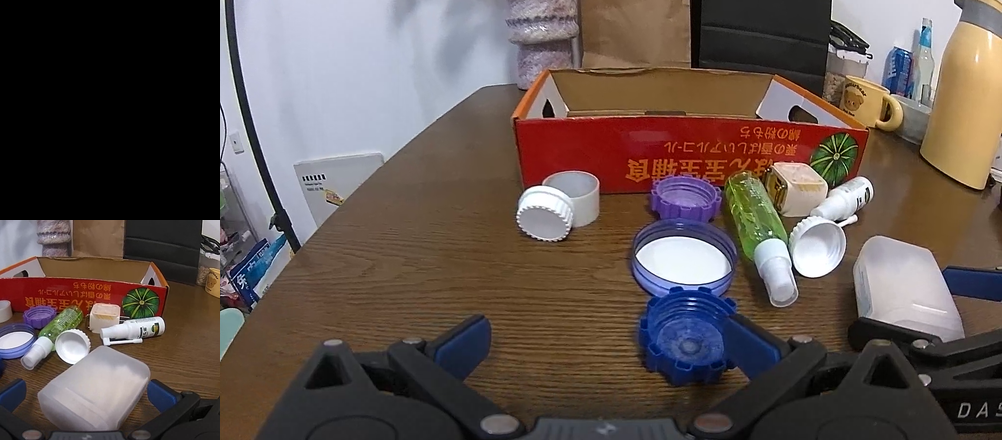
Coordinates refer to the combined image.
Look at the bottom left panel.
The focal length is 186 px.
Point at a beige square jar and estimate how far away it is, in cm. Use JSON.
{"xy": [104, 316], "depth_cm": 26.5}
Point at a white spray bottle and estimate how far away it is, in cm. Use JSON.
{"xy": [136, 328], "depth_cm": 25.4}
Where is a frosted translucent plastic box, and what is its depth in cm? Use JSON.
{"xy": [94, 393], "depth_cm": 13.6}
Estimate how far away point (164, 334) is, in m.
0.286
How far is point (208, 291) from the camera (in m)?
0.489
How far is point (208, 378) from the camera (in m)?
0.198
